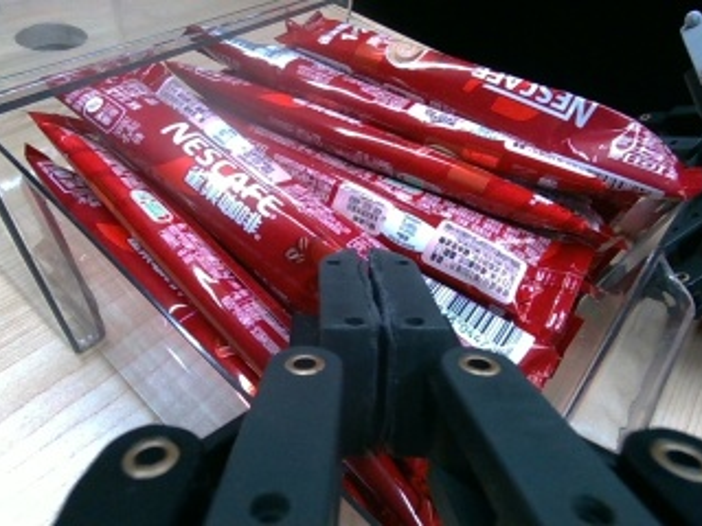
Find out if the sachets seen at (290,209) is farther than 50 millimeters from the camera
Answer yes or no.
yes
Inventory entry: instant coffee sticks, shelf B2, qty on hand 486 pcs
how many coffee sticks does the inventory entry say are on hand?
The entry lists 486 pcs on hand.
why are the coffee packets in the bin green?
They aren't green, the packets are red.
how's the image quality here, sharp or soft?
A bit soft and grainy
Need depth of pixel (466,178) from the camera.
~131 millimeters
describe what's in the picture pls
A dark gripper is positioned over a clear plastic bin full of red Nescafe stick packets on a light wood-look surface.
